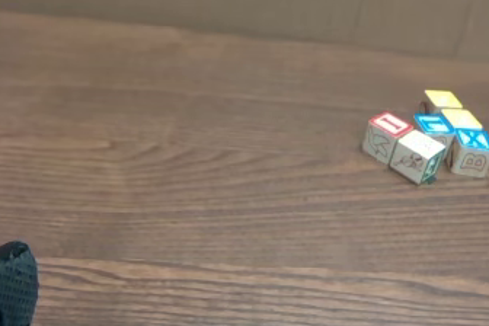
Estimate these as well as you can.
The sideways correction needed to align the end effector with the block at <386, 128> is 9.4 centimeters to the right.
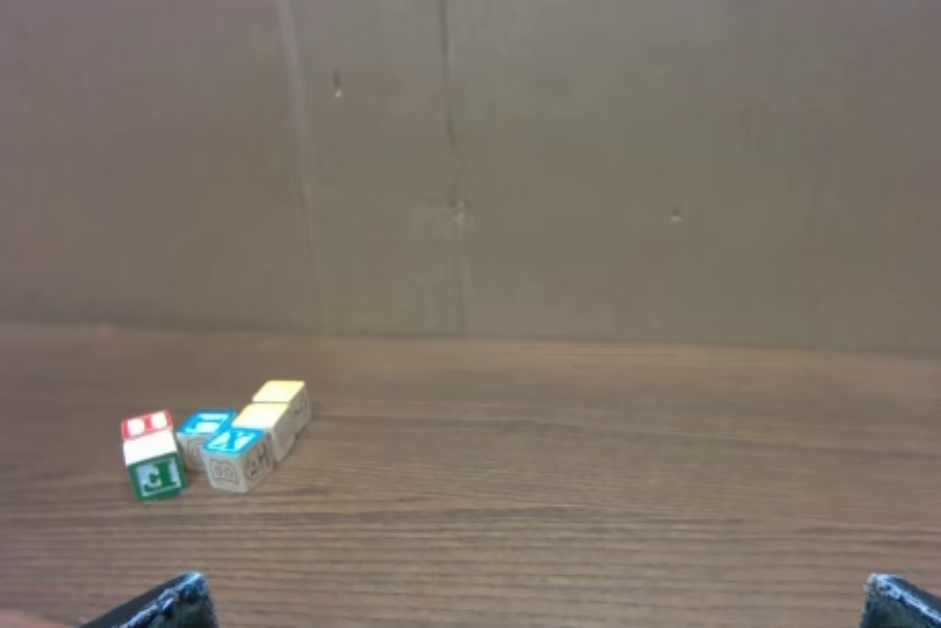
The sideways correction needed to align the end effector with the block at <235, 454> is 19.0 centimeters to the left.
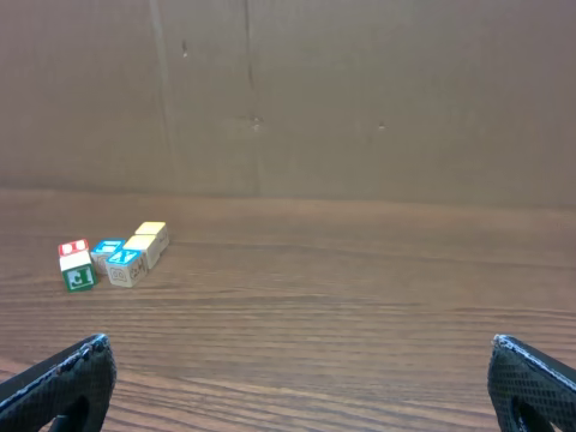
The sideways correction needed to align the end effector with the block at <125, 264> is 19.0 centimeters to the left.
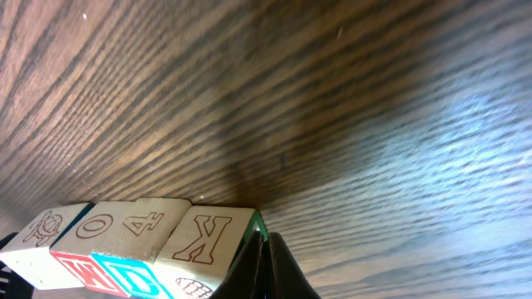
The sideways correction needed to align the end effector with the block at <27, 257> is 11.3 centimeters to the left.
